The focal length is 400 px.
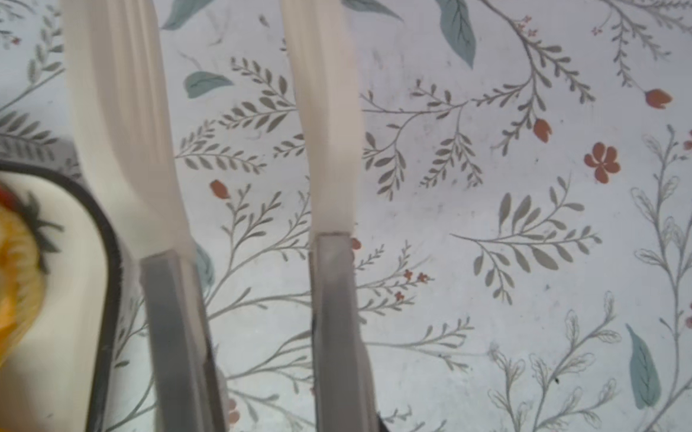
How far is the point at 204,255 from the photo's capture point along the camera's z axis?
0.177m

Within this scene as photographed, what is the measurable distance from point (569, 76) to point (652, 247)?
3.34 inches

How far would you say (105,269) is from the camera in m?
0.154

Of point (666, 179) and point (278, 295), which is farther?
point (666, 179)

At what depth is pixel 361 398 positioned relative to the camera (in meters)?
0.067

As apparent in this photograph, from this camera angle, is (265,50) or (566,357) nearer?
(265,50)

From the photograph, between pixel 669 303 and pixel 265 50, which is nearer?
pixel 265 50

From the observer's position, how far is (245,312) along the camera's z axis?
0.590ft

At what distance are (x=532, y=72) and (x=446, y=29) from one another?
0.045 meters

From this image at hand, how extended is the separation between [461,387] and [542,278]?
6.1 centimetres

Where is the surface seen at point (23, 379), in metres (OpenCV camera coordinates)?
(-0.146, 0.070, 0.159)

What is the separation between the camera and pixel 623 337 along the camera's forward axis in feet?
0.691

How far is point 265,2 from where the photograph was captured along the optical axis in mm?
186

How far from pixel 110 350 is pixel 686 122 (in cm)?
28.4

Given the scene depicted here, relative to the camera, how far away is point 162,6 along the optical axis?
178 mm

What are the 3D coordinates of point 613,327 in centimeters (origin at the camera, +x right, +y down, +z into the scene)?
(12.0, 4.8, 21.0)

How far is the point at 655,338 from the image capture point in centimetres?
21.3

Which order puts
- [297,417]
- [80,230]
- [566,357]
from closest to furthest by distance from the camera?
1. [80,230]
2. [297,417]
3. [566,357]

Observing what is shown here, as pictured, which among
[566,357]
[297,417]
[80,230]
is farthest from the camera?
[566,357]

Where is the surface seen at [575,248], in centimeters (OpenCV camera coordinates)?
(10.4, 1.4, 20.8)

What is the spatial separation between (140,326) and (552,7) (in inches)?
9.61

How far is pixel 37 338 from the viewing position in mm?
160

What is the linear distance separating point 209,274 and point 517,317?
145 mm
